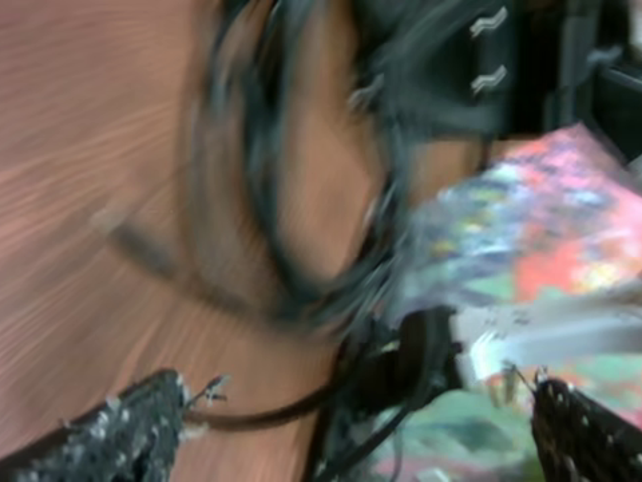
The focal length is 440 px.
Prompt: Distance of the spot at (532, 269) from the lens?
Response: 99.9 cm.

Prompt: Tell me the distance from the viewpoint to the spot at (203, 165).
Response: 54.7 cm.

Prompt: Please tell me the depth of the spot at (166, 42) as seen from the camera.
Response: 61.2 cm.

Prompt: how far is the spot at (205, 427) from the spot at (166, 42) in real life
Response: 50.1 cm.

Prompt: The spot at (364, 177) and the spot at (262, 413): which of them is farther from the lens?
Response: The spot at (364, 177).

